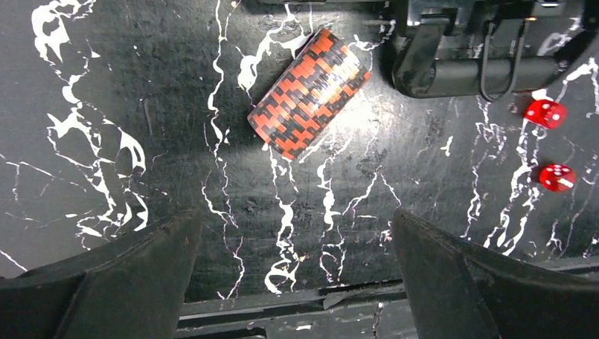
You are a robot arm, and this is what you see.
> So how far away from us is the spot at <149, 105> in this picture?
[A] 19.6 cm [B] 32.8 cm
A
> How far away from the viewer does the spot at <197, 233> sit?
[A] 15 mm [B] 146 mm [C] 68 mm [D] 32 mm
B
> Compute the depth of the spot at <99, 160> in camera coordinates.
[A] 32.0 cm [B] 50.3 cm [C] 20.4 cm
C
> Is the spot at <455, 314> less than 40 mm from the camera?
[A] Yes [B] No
B
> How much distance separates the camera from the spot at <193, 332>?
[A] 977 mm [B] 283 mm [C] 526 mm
B
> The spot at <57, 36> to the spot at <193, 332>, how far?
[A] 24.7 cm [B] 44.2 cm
A
